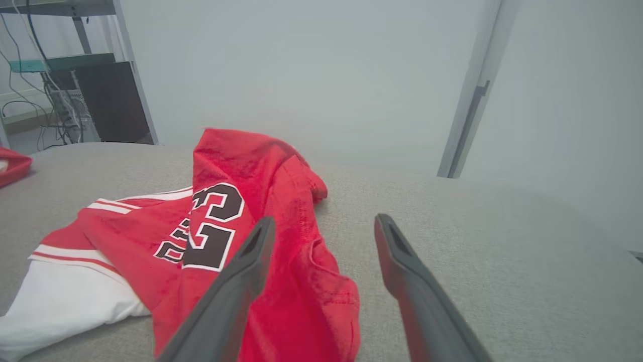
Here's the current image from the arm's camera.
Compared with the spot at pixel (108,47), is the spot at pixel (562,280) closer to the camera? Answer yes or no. Yes.
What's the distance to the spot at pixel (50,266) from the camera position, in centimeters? 21.6 cm.
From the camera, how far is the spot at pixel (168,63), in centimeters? 75.1 cm.
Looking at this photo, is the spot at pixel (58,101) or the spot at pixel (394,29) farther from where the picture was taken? The spot at pixel (58,101).
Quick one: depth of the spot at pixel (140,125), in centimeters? 173.5 cm.
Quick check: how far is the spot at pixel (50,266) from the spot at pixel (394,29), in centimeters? 73.2 cm.
